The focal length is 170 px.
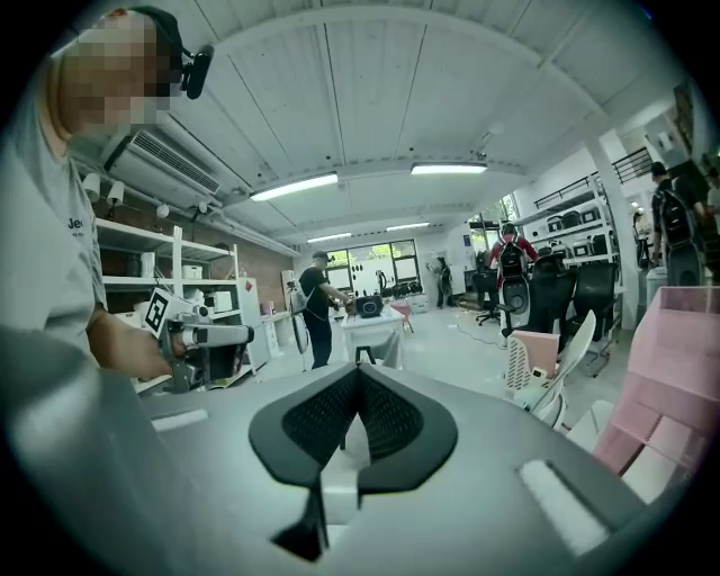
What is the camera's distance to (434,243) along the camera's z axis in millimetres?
4811

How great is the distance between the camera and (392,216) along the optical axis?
409.6 centimetres

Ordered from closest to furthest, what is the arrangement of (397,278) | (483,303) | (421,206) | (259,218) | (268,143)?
(268,143)
(483,303)
(259,218)
(421,206)
(397,278)

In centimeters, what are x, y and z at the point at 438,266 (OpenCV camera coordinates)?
(229.5, -42.4, 479.1)

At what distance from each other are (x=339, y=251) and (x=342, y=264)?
1.359 ft

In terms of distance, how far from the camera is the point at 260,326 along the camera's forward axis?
2.689 meters

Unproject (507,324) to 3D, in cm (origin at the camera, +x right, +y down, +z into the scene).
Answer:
(135.7, 41.0, 125.6)

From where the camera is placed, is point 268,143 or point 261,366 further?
point 261,366

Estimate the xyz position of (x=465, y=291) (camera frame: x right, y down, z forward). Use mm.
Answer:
(3207, 359, 4752)

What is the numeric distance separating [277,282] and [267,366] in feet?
9.175

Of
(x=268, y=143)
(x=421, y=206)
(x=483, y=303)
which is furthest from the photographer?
(x=421, y=206)

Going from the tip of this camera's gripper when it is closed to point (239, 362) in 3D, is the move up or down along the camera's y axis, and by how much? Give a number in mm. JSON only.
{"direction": "down", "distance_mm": 73}

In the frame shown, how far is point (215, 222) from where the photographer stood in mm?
2180

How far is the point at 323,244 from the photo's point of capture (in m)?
4.970

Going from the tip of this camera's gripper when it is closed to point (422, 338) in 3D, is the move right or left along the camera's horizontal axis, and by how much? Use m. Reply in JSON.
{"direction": "right", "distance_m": 1.136}

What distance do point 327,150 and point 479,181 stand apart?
10.074 ft

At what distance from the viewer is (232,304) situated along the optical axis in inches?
87.08

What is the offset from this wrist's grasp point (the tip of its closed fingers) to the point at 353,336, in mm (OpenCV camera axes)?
(-64, 507, 1521)

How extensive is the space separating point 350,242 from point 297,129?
3506mm

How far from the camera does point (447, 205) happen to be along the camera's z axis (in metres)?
4.032

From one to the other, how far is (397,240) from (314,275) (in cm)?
375.9

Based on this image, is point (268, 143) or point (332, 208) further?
point (332, 208)

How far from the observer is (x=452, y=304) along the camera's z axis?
4.789 metres

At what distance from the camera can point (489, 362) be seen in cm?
163.1

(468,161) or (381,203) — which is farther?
(381,203)

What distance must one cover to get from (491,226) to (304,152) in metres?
5.981

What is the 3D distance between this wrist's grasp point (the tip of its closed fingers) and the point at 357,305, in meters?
1.657
